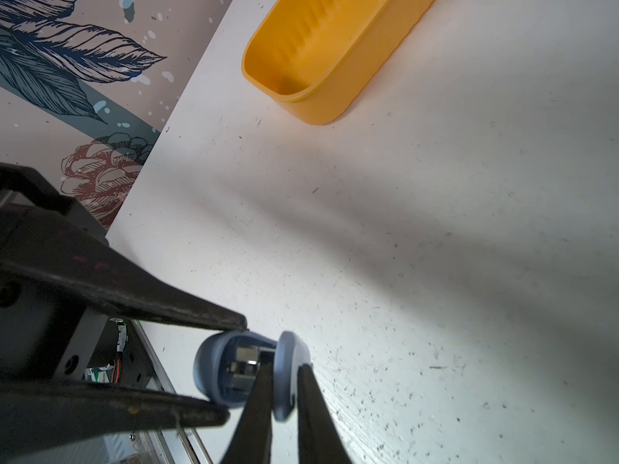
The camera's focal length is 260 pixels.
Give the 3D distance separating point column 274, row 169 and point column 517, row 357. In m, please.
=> 0.283 metres
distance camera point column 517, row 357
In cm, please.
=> 18.6 centimetres
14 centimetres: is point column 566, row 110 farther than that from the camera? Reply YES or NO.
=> YES
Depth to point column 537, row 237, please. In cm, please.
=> 19.9 centimetres
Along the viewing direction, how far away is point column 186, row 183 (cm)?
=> 42.8 centimetres
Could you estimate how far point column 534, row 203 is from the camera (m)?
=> 0.205 metres
